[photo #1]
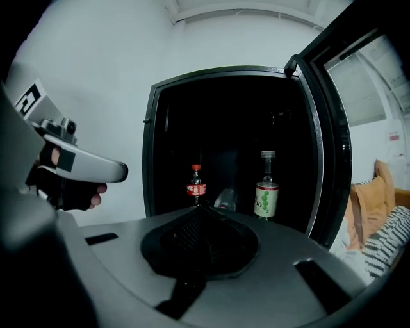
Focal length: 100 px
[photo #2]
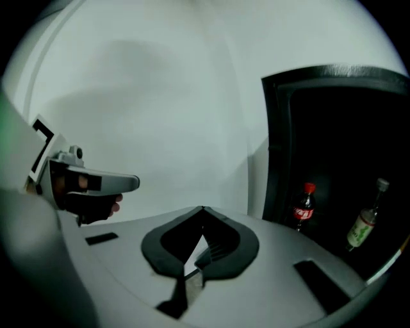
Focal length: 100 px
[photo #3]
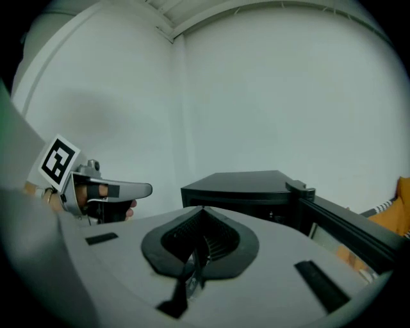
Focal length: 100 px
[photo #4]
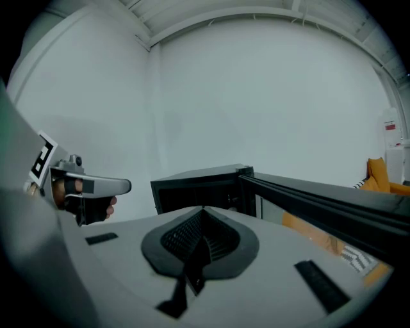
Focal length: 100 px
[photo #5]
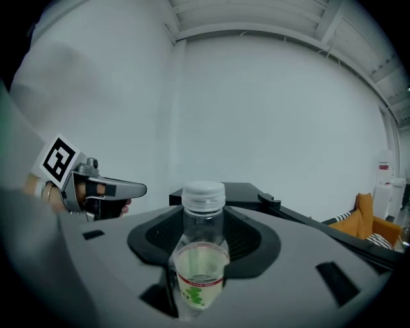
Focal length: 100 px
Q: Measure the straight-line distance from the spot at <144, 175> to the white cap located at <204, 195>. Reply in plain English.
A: Straight-line distance, the spot at <144, 175> to the white cap located at <204, 195>: 671 millimetres.
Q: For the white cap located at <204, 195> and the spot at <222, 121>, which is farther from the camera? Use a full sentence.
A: Of the pair the white cap located at <204, 195> and the spot at <222, 121>, the one farther out is the spot at <222, 121>.
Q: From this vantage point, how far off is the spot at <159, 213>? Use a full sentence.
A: The spot at <159, 213> has a depth from the camera of 78 millimetres.
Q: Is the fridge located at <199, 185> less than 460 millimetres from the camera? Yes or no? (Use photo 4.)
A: Yes.
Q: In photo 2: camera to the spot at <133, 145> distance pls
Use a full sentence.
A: The range from the camera to the spot at <133, 145> is 290 millimetres.
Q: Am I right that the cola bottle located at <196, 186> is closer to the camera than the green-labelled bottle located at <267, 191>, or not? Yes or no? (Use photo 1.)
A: No.
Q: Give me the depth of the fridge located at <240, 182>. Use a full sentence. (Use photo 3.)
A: The range from the camera to the fridge located at <240, 182> is 342 millimetres.
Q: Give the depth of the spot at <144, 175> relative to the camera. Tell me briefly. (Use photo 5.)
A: The camera depth at the spot at <144, 175> is 608 millimetres.
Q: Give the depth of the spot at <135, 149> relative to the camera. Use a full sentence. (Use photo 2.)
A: From the lens, the spot at <135, 149> is about 296 millimetres away.
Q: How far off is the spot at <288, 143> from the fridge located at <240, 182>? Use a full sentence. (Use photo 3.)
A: The estimated distance from the spot at <288, 143> to the fridge located at <240, 182> is 372 millimetres.
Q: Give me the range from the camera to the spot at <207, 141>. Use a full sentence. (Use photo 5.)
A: The spot at <207, 141> lies at roughly 668 millimetres from the camera.
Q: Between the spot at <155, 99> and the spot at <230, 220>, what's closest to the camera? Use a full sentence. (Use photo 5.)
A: When the spot at <155, 99> and the spot at <230, 220> are compared by distance to the camera, the closer is the spot at <230, 220>.
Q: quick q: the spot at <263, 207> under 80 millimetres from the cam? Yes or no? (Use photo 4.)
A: No.
